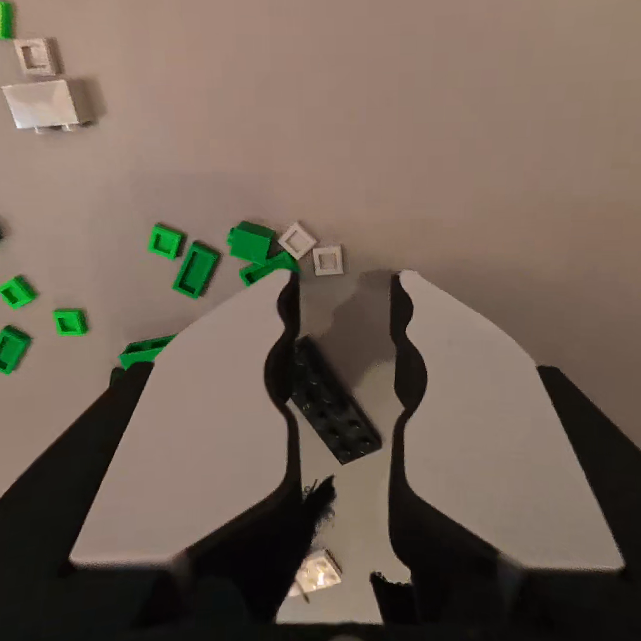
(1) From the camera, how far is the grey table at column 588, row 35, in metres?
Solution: 0.115 m.
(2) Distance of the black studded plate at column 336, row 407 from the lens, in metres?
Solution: 0.164 m.
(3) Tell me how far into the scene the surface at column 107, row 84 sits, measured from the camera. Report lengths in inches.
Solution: 5.1 in.
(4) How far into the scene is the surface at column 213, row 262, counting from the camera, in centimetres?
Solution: 14.7 cm.
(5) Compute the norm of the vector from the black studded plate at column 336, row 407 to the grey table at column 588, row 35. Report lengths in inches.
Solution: 4.8 in.
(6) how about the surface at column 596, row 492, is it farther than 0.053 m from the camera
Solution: Yes.
